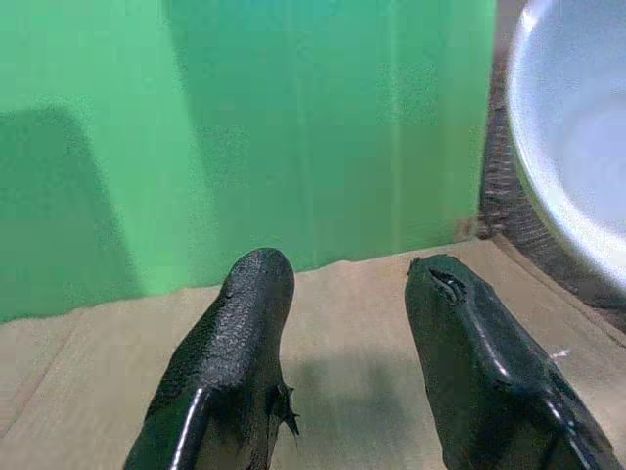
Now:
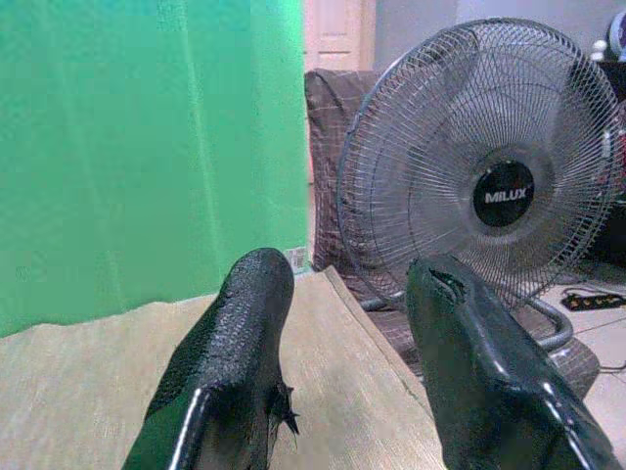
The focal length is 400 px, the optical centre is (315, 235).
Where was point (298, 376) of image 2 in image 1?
hidden
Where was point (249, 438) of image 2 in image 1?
on the gripper
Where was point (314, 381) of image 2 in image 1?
hidden
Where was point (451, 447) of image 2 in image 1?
on the gripper
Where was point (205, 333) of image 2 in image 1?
on the gripper
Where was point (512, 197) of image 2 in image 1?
out of view
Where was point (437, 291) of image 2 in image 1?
on the gripper
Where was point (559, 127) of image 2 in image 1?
out of view
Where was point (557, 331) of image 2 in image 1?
out of view
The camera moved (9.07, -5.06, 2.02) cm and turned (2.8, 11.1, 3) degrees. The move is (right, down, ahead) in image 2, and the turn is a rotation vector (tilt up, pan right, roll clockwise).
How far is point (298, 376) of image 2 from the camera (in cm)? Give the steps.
Same point in image 1: hidden, so can't triangulate
Depth by eye ≈ 32.7 cm
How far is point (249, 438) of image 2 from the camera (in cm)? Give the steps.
Same point in image 1: it moves with the camera, so can't triangulate
Depth by eye ≈ 6.5 cm
